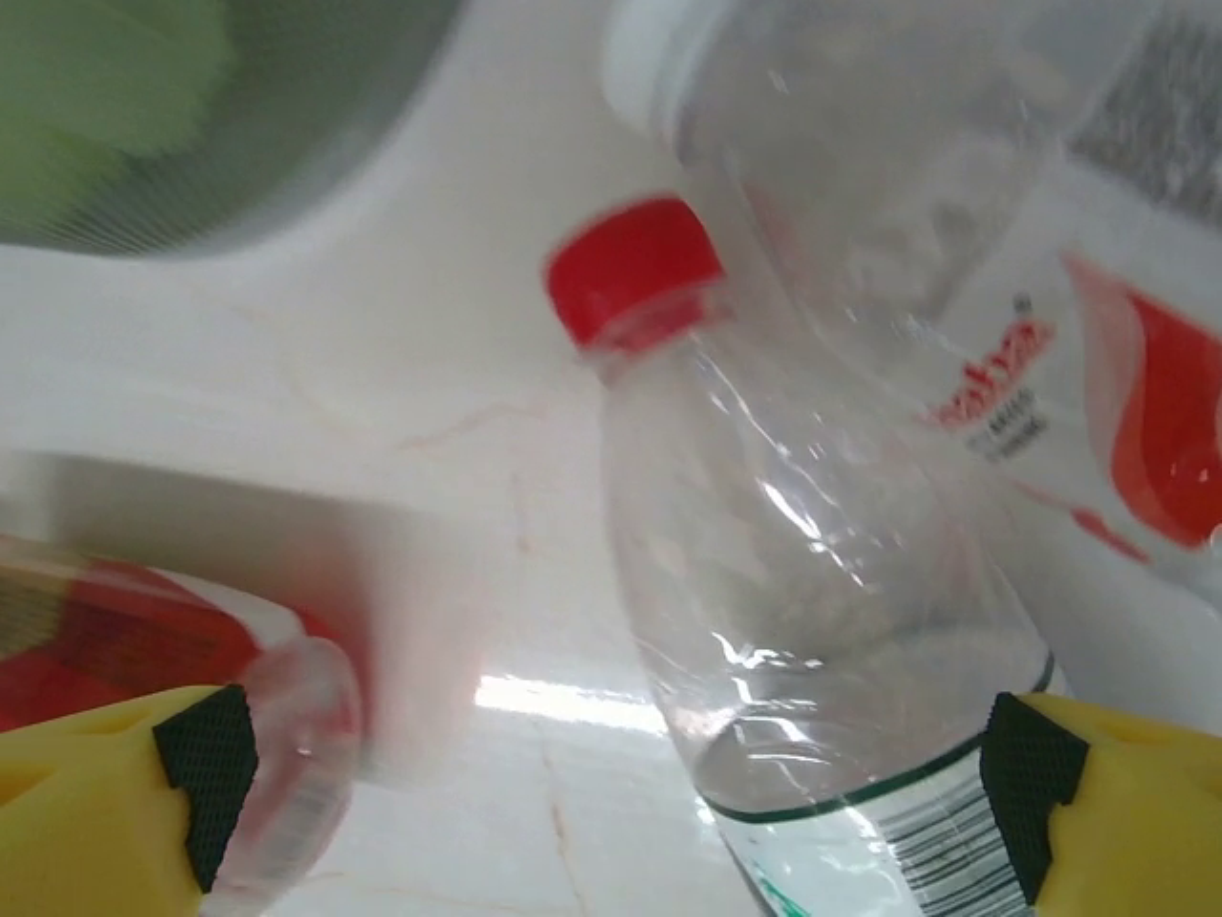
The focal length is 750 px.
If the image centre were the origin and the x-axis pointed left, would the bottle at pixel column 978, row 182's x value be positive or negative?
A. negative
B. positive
A.
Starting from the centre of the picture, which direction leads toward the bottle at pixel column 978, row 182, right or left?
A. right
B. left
A.
